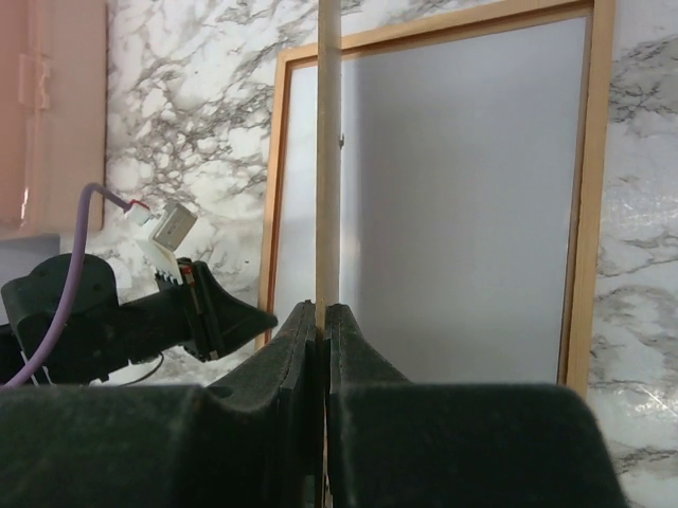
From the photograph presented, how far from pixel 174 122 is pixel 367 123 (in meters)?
0.317

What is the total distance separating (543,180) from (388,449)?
1.228ft

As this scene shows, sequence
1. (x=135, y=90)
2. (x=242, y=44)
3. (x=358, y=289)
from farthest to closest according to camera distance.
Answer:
(x=135, y=90)
(x=242, y=44)
(x=358, y=289)

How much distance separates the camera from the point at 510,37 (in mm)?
371

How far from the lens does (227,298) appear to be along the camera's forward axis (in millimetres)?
426

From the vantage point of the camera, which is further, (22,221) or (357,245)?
(22,221)

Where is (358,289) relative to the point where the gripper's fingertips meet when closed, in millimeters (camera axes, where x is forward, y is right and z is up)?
(291, 24, -15)

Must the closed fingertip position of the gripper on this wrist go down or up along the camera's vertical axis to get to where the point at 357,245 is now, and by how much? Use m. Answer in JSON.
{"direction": "up", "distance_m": 0.032}

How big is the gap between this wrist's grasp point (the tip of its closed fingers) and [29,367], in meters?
0.264

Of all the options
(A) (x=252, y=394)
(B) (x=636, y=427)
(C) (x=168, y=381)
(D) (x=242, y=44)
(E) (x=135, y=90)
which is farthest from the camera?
(E) (x=135, y=90)

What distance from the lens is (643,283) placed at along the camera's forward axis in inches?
12.48

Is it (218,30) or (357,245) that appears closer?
(357,245)

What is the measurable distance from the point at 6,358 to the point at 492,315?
398 millimetres

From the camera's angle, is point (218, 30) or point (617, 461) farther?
point (218, 30)

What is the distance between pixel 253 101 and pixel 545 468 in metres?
0.551

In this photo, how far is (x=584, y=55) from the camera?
0.342 m

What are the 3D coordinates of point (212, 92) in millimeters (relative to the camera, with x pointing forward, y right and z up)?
(561, -176, 222)

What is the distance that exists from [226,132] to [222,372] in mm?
312

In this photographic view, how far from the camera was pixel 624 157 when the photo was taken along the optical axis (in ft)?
1.069

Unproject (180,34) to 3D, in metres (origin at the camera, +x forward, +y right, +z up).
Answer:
(0.598, -0.234, 0.323)

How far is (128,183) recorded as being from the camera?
2.126ft

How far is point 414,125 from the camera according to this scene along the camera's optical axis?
0.414 metres

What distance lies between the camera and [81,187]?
0.635 m

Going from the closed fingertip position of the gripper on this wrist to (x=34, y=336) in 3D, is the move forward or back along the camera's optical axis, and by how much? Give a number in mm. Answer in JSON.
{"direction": "forward", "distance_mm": 138}

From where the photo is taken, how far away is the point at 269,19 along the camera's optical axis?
1.689ft

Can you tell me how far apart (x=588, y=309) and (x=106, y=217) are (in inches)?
27.04

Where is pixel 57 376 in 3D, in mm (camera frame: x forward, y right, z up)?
(323, -223, -94)
